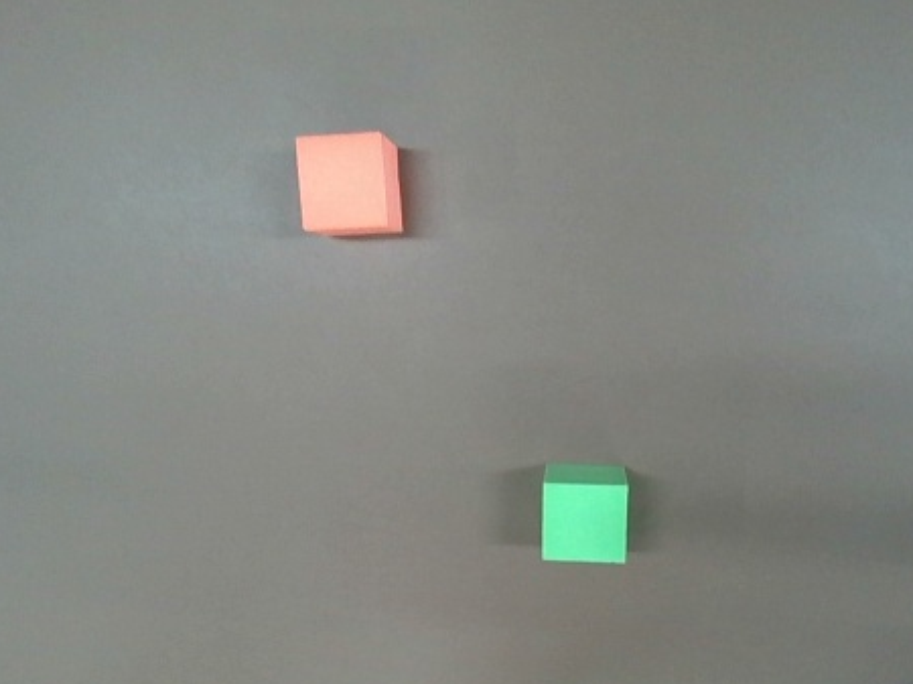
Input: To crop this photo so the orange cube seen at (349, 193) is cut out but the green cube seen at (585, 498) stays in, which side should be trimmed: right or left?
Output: left
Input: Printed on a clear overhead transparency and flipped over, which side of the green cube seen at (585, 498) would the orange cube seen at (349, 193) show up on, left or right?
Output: right
